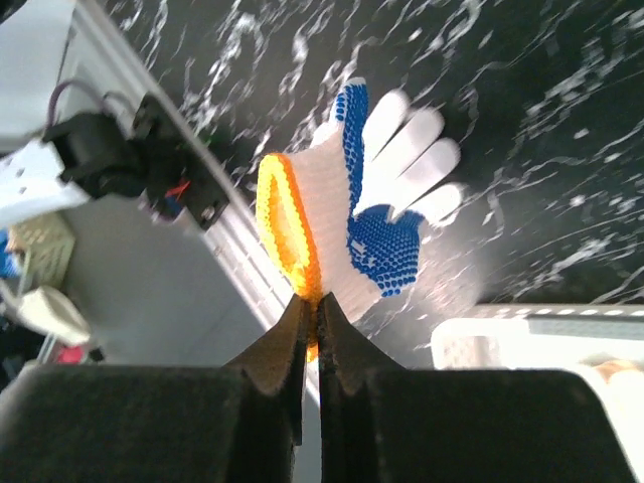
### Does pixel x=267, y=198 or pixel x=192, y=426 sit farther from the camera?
pixel x=267, y=198

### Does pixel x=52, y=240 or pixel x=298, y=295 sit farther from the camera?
pixel x=52, y=240

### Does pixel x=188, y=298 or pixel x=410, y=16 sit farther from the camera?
pixel x=188, y=298

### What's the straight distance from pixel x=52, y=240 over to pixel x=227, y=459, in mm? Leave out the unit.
838

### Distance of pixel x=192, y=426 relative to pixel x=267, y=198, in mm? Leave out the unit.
108

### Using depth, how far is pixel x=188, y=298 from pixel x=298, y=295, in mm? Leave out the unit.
496

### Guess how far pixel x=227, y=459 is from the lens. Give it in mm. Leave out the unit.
29

